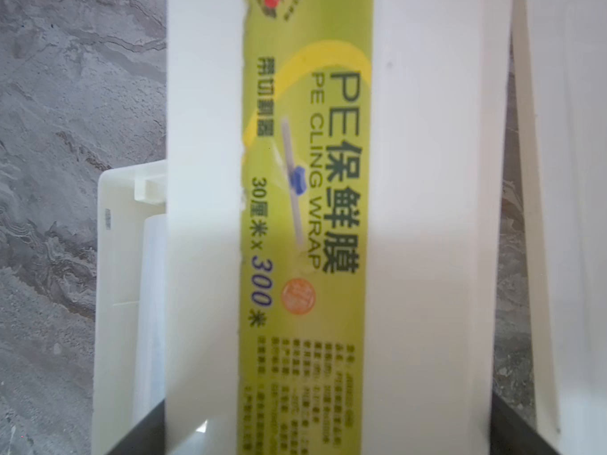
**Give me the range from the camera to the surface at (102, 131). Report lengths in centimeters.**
32.1 cm.

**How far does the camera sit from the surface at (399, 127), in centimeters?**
6.2 cm.

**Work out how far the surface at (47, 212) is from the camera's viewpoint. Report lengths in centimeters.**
33.3 cm.

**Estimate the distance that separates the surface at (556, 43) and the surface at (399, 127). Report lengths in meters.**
0.104 m.

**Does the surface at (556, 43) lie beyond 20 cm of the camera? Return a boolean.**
False

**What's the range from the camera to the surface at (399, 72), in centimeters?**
6.2 cm.

